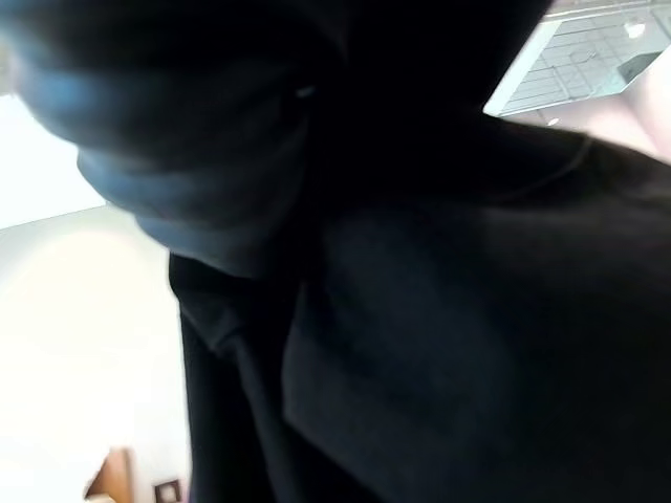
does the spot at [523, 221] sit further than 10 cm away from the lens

No.

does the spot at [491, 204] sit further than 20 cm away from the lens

No.

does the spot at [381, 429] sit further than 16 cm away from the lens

No.

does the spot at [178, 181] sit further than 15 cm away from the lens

No.

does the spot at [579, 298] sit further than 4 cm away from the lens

Yes.

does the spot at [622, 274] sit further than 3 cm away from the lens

Yes.

